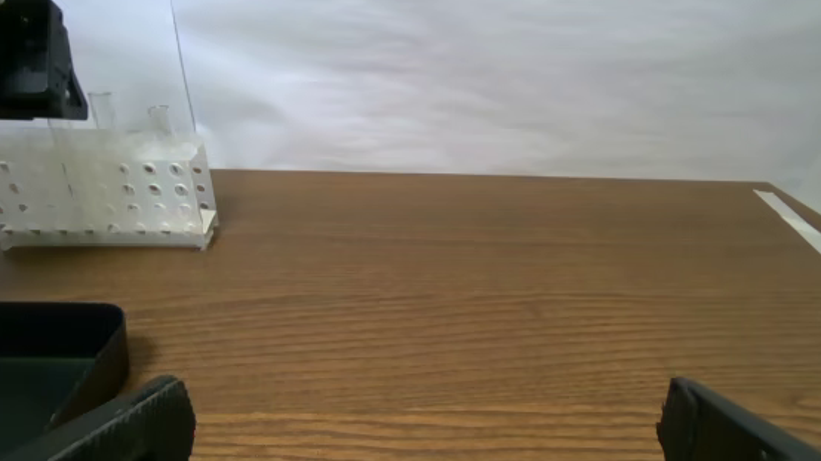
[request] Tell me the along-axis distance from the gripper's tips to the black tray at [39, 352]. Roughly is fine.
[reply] 15 centimeters.
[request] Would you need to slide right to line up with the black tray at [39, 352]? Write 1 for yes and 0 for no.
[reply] 0
